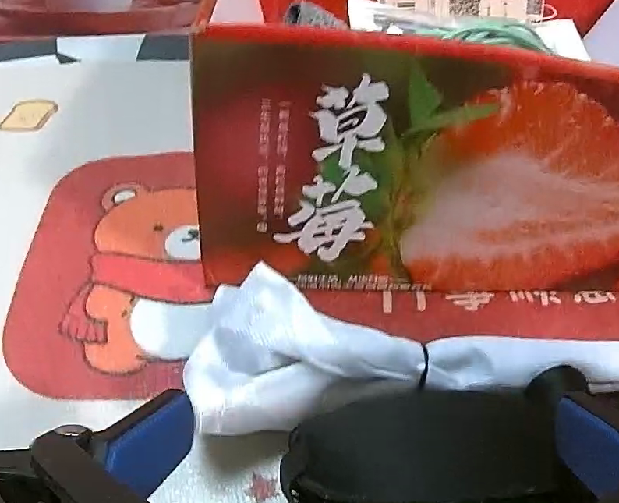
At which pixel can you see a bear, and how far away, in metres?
(135, 278), 0.277 metres

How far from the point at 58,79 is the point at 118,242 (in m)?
0.234

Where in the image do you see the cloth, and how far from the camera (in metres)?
[384, 368], 0.215 metres

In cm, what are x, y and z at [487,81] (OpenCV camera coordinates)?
(6.6, -6.4, 20.4)

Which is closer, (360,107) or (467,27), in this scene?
(360,107)

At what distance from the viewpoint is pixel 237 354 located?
20.7 centimetres

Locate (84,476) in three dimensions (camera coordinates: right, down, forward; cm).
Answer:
(-3.4, 3.3, 7.8)

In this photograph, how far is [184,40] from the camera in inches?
20.82

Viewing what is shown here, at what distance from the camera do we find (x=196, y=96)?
0.206 metres

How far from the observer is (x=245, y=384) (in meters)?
0.206

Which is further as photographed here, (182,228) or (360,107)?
(182,228)

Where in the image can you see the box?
[494,169]

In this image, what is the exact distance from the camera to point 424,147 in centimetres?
22.2

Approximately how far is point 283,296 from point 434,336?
0.084 meters

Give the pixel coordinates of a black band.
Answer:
[422, 452]

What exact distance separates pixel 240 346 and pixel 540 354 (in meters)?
0.120

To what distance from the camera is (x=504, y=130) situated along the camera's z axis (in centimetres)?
21.7

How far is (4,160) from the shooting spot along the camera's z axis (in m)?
0.349

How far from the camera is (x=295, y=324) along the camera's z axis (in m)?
0.215

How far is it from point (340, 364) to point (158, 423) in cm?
10.3
